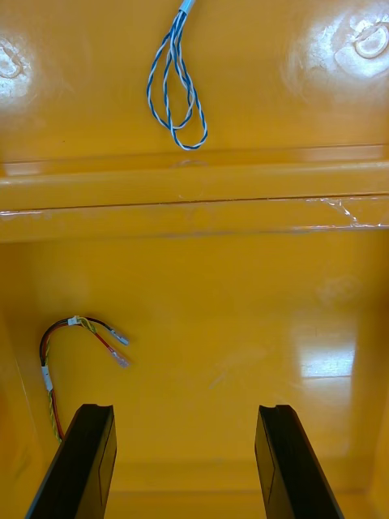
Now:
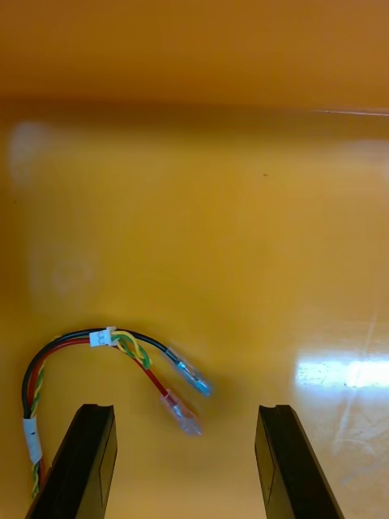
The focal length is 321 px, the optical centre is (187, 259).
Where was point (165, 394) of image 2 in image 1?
[108, 346]
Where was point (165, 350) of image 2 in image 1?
[104, 324]
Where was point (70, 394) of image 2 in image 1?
[63, 351]
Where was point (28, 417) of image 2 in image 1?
[44, 365]
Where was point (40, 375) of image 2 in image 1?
[47, 344]
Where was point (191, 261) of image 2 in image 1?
[107, 283]
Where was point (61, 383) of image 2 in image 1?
[58, 346]
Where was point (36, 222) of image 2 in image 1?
[39, 273]
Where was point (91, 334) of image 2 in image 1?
[68, 320]
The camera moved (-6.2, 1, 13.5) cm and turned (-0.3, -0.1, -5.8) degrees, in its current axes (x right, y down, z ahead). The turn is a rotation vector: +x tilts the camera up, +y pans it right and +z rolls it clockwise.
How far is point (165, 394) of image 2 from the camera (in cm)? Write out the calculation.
In image 1: (108, 346)
Lens distortion: small
Without the rotation = (108, 346) rotated by (0.3, 0.1, 5.8) degrees = (100, 336)
Parallax in x = 100 - 165 = -65 px
Pixels from centre = 100 - 187 = -87 px
Depth = (focal length * move right - pixels from centre * move ahead) / parallax = (321 * (-6.2) - (-87) * 13.5) / (-65) = (-1990.2 - (-1174.5)) / (-65) = -815.7 / (-65) = 12.5 cm
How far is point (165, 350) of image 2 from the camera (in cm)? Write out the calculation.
In image 1: (104, 324)
Lens distortion: small
Without the rotation = (104, 324) rotated by (0.3, 0.1, 5.8) degrees = (99, 314)
Parallax in x = 99 - 165 = -66 px
Pixels from centre = 99 - 187 = -88 px
Depth = (focal length * move right - pixels from centre * move ahead) / parallax = (321 * (-6.2) - (-88) * 13.5) / (-66) = (-1990.2 - (-1188)) / (-66) = -802.2 / (-66) = 12.2 cm
